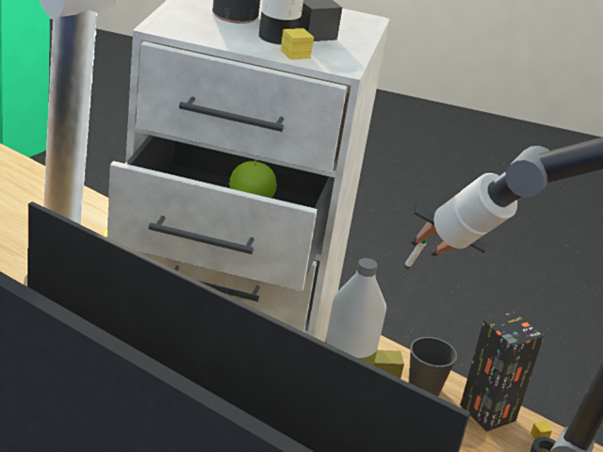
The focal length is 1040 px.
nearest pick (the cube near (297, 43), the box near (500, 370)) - The cube
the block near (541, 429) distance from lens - 1.80 m
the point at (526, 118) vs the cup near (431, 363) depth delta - 2.71 m
